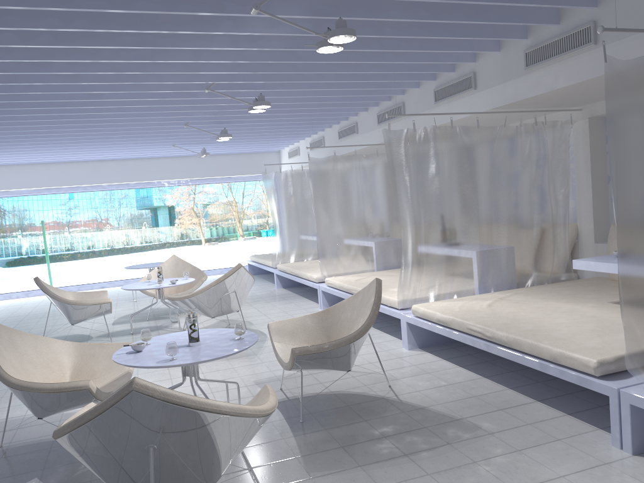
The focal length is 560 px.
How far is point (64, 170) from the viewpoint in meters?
10.4

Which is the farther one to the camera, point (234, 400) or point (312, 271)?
point (312, 271)

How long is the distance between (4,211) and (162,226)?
126 inches

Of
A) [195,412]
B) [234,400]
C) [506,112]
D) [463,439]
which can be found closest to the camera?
[195,412]

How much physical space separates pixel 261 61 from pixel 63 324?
473 centimetres

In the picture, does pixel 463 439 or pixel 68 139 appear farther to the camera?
pixel 68 139

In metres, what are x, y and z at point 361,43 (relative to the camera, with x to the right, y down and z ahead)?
(0.31, -1.54, 4.35)

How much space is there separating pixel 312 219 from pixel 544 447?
658 centimetres

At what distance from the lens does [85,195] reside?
1217cm

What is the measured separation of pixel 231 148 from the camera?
10.7 metres

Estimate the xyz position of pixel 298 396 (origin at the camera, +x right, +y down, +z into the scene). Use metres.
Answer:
(-0.16, 1.05, 3.78)

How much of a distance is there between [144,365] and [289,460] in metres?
0.88

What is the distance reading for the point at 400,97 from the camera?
21.3ft

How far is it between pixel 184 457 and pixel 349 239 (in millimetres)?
4982

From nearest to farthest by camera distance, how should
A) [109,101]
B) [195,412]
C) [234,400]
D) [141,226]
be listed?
1. [195,412]
2. [234,400]
3. [109,101]
4. [141,226]

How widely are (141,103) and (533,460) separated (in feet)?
16.2

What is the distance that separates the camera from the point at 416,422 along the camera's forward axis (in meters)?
3.19

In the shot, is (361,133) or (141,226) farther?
(141,226)

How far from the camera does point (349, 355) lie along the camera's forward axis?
339cm

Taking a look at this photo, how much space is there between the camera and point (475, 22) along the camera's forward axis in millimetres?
3893

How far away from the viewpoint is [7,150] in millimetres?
8512

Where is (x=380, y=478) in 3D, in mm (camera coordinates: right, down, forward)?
(272, 1096, 2582)

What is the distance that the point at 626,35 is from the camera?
3589mm
